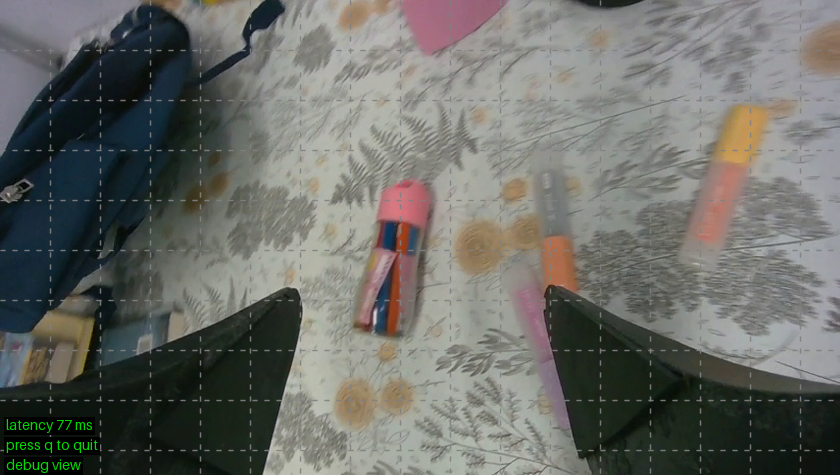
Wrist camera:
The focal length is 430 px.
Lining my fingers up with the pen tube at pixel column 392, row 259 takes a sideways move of 25mm to the left.
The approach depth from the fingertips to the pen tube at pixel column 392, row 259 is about 126mm.
